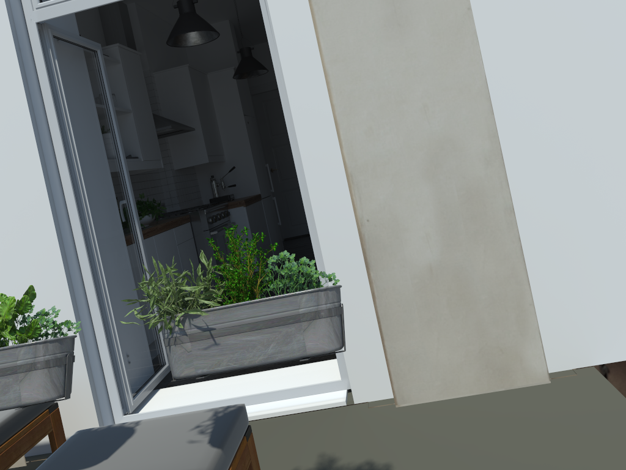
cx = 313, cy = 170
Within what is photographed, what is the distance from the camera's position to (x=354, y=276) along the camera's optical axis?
7.79ft

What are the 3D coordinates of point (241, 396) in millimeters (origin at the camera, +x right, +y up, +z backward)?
(-344, -1081, -2577)

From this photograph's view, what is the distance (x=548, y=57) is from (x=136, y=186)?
387 cm

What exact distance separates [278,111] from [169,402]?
19.9ft

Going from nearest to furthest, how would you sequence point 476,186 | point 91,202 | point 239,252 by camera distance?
point 239,252 < point 476,186 < point 91,202

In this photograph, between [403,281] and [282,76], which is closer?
[403,281]

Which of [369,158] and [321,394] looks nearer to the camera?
[369,158]

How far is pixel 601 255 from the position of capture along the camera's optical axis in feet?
7.38

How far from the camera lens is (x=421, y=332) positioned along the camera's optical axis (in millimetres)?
2257

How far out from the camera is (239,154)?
20.4 feet

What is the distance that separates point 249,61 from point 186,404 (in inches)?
142

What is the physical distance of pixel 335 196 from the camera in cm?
237

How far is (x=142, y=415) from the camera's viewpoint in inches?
104

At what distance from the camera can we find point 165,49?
617 cm

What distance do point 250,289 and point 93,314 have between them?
1576 millimetres

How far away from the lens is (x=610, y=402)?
1.97 metres

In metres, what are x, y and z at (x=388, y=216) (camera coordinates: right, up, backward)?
(0.32, -0.19, -2.25)

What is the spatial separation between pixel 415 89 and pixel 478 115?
278 mm

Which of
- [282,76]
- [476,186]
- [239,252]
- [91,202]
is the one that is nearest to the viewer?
[239,252]

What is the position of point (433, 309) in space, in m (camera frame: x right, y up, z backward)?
(0.50, -0.58, -2.25)

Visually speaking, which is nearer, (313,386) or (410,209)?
(410,209)

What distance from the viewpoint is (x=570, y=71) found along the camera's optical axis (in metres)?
2.24

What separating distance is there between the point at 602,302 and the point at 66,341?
2.05m
